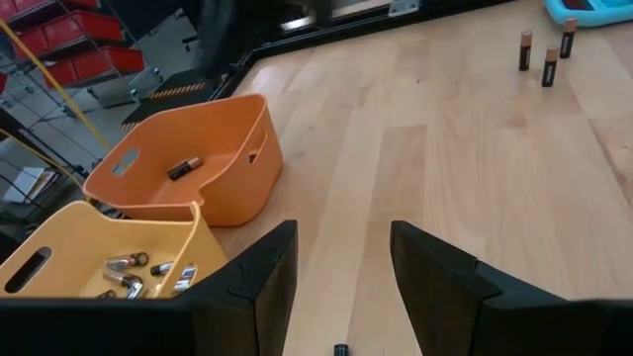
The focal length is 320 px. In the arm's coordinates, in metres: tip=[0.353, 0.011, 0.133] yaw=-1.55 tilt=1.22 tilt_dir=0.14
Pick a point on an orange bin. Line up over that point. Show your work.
Orange bin: pixel (221, 132)
Going straight down, the gripper lands: below the picture
Offset right in the picture ≈ -0.170 m
Offset up in the picture ≈ 0.281 m
Picture right, in the arm's axes = (cos(yaw), sin(yaw)) = (cos(-1.55), sin(-1.55)) = (0.021, -1.000)
Picture up, in the arm's axes = (-sin(yaw), cos(yaw)) = (1.000, 0.021)
Move = offset right · picture right + offset up · picture up = -0.170 · (0.021, -1.000) + 0.281 · (1.000, 0.021) = (0.277, 0.176) m
Target = tip + move = (0.353, 0.011) + (0.277, 0.176) = (0.630, 0.187) m
Distance to move = √(0.277² + 0.176²) = 0.328 m
Lined up to begin with (within 0.02 m)? 0.328 ≥ 0.02, so no
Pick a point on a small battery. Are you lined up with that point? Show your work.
Small battery: pixel (120, 262)
Going straight down, the gripper lands: below the picture
Offset right in the picture ≈ -0.273 m
Offset up in the picture ≈ 0.129 m
Picture right, in the arm's axes = (cos(yaw), sin(yaw)) = (cos(-1.55), sin(-1.55)) = (0.021, -1.000)
Picture up, in the arm's axes = (-sin(yaw), cos(yaw)) = (1.000, 0.021)
Move = offset right · picture right + offset up · picture up = -0.273 · (0.021, -1.000) + 0.129 · (1.000, 0.021) = (0.123, 0.276) m
Target = tip + move = (0.353, 0.011) + (0.123, 0.276) = (0.476, 0.287) m
Distance to move = √(0.123² + 0.276²) = 0.302 m
Lined up (within 0.02 m)? 0.302 ≥ 0.02, so no
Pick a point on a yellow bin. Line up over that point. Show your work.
Yellow bin: pixel (80, 237)
Going straight down, the gripper lands: below the picture
Offset right in the picture ≈ -0.308 m
Offset up in the picture ≈ 0.146 m
Picture right, in the arm's axes = (cos(yaw), sin(yaw)) = (cos(-1.55), sin(-1.55)) = (0.021, -1.000)
Picture up, in the arm's axes = (-sin(yaw), cos(yaw)) = (1.000, 0.021)
Move = offset right · picture right + offset up · picture up = -0.308 · (0.021, -1.000) + 0.146 · (1.000, 0.021) = (0.140, 0.311) m
Target = tip + move = (0.353, 0.011) + (0.140, 0.311) = (0.493, 0.322) m
Distance to move = √(0.140² + 0.311²) = 0.341 m
Lined up to begin with (within 0.02 m)? 0.341 ≥ 0.02, so no
